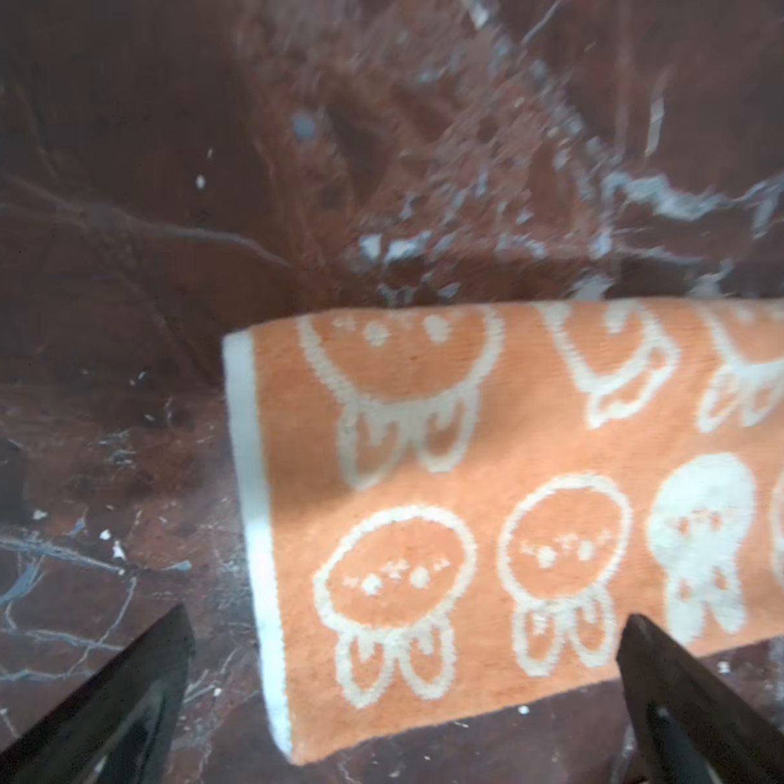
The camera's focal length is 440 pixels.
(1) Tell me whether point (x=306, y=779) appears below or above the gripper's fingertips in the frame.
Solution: below
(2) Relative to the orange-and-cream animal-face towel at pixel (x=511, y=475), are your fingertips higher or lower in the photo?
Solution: lower
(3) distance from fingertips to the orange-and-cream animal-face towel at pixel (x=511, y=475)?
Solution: 56 millimeters
